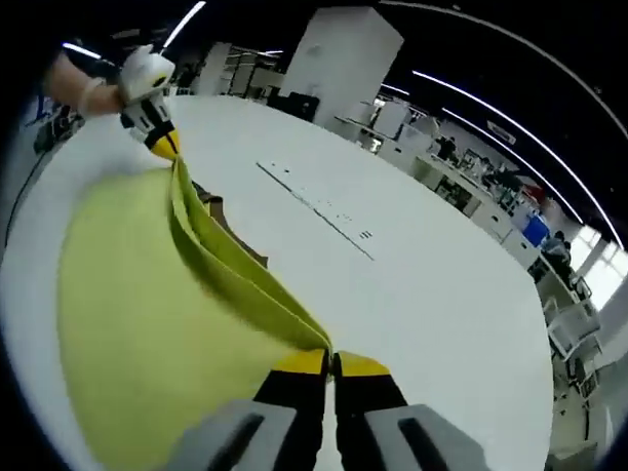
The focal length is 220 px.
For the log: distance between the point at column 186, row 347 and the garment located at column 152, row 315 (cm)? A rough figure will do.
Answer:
4
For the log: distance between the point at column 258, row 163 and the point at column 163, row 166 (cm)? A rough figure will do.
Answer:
18
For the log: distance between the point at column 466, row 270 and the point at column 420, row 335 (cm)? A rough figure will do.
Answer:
23
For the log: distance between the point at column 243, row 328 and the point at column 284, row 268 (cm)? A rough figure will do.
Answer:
8
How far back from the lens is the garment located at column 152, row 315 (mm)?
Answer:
121
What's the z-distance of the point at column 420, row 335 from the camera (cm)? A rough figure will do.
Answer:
18
